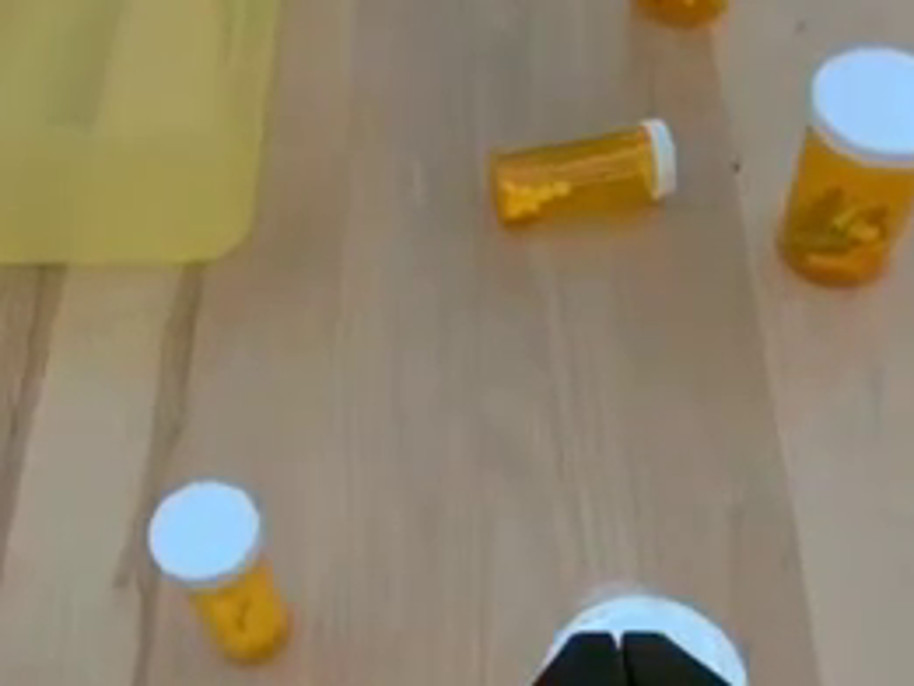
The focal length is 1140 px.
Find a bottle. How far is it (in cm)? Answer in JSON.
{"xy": [884, 92], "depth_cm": 33.7}
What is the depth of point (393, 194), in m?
0.41
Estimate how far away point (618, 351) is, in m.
0.37
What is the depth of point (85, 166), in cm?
34.2
